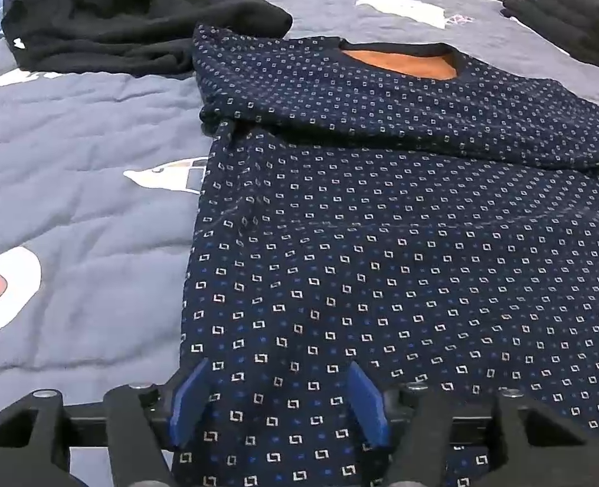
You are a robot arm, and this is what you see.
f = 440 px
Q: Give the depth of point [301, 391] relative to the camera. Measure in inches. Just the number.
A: 7.0
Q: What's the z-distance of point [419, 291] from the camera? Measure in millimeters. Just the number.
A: 223
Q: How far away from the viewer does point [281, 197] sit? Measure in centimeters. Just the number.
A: 27.5
